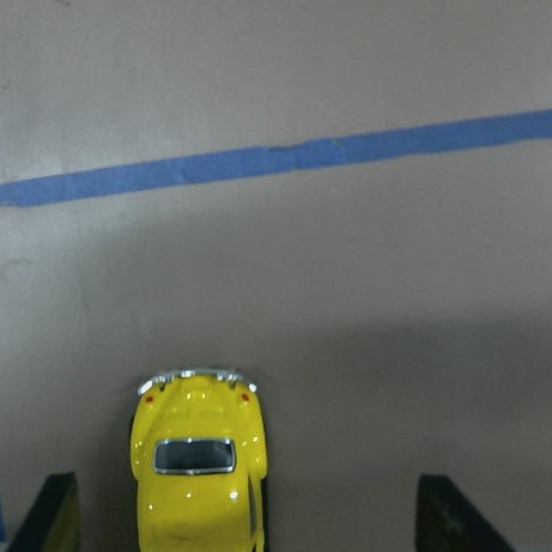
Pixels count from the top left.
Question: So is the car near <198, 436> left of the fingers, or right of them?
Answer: left

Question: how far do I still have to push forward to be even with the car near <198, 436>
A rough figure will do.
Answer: 1 in

